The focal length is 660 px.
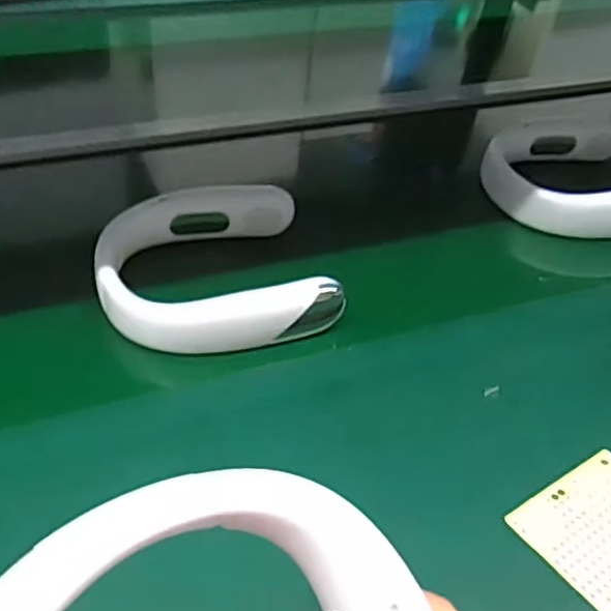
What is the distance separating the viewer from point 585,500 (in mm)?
473

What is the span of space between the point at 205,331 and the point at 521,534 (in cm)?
28.9

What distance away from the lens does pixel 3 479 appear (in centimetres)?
44.9

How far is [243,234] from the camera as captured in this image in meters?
0.680

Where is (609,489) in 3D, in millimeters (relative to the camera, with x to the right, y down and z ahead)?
(218, 135, 484)

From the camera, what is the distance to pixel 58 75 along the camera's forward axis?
4.191 feet

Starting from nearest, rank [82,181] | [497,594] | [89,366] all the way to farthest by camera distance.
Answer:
1. [497,594]
2. [89,366]
3. [82,181]

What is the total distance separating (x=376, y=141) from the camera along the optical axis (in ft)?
6.635

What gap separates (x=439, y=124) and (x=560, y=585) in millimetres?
1591

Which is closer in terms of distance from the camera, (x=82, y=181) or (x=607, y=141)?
(x=607, y=141)

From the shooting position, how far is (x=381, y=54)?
6.131ft

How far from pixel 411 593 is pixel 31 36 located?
4.001ft

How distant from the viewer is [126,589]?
349 mm

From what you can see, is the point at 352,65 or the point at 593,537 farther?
the point at 352,65

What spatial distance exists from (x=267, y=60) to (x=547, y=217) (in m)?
1.188

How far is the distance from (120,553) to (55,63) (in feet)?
4.107

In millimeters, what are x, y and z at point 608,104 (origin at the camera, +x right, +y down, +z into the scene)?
(1045, -681, 2536)

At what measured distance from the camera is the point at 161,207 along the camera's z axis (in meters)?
0.640

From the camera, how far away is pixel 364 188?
81.40 inches

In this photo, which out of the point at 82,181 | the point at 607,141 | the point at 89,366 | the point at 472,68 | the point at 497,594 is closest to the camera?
the point at 497,594

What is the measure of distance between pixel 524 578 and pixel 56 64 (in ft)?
3.957

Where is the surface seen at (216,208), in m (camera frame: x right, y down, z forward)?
(-0.089, -0.092, 0.662)

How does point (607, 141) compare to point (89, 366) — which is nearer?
point (89, 366)
